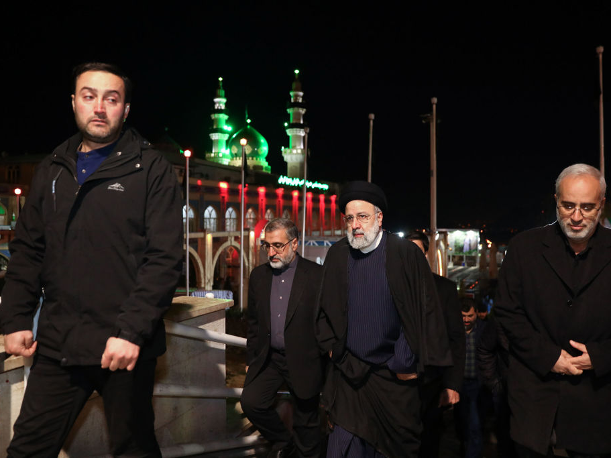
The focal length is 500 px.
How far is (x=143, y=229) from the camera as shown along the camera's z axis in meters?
2.25

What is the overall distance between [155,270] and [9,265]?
2.30 feet

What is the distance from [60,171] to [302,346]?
91.4 inches

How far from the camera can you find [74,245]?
2176mm

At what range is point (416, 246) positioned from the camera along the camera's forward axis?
128 inches

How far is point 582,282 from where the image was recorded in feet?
8.81

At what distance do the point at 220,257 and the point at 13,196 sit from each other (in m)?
15.8

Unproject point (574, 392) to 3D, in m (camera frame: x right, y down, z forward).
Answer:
(1.47, 0.89, 2.69)

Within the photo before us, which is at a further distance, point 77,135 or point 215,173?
point 215,173

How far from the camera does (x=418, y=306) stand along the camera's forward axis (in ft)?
10.2

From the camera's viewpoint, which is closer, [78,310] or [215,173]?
[78,310]

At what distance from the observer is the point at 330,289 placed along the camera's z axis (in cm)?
333

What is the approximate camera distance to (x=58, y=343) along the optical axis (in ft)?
7.05

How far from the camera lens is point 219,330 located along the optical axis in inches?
166

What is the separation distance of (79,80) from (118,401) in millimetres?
1446

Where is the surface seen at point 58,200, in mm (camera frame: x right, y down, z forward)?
(-1087, -127, 2230)

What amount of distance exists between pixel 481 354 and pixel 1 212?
29437mm

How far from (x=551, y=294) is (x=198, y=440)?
2778 mm

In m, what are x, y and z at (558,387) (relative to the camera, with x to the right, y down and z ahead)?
(1.39, 0.87, 2.71)

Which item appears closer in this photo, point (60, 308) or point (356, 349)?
point (60, 308)

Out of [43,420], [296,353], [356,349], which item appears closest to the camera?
[43,420]

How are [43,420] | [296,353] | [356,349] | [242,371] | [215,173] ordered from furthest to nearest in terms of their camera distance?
[215,173] → [242,371] → [296,353] → [356,349] → [43,420]

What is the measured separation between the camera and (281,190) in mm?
42703
